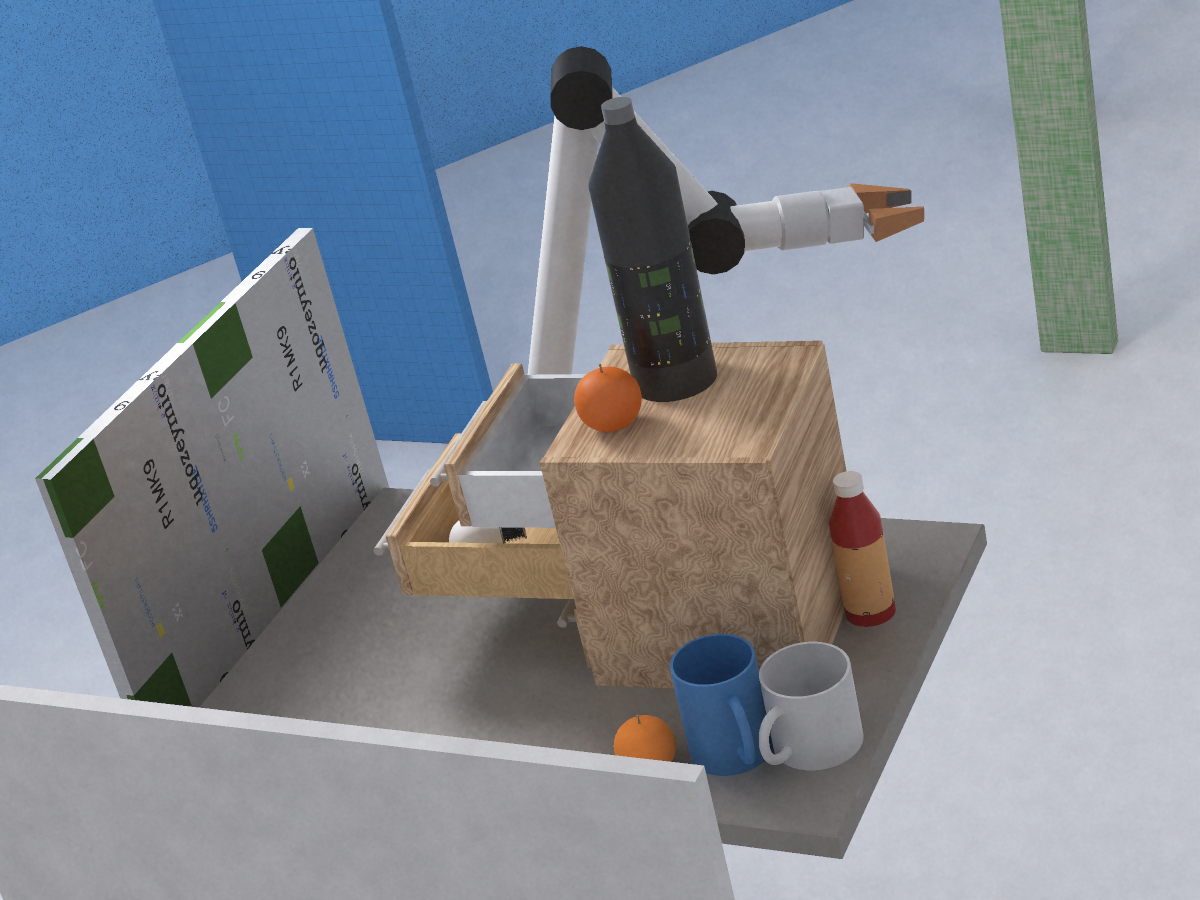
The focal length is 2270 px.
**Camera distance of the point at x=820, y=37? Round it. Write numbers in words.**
Five hundred seventy-seven centimetres

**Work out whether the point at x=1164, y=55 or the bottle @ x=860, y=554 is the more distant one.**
The point at x=1164, y=55

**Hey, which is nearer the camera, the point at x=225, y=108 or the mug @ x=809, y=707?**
The mug @ x=809, y=707

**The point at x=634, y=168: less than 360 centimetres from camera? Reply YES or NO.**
YES

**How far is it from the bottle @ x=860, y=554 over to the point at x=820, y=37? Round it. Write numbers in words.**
Three hundred sixty-three centimetres

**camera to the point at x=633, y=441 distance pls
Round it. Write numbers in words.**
Two hundred twenty-five centimetres

